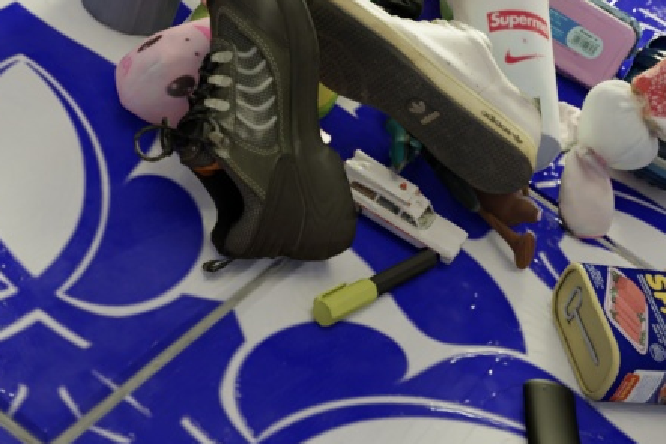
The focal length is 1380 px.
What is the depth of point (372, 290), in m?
0.982
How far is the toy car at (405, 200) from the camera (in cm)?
105.3
